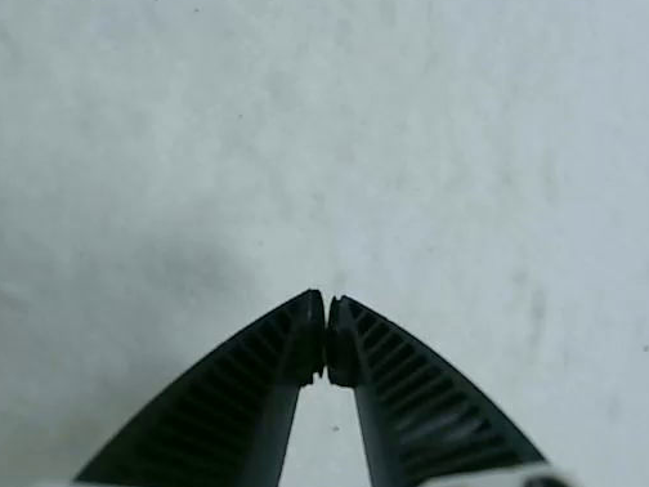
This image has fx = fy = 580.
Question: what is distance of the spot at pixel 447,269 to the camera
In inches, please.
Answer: It's 7.3 inches away.

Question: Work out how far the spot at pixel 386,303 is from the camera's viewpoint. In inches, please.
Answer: 6.9 inches from the camera.

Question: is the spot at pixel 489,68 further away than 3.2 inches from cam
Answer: Yep

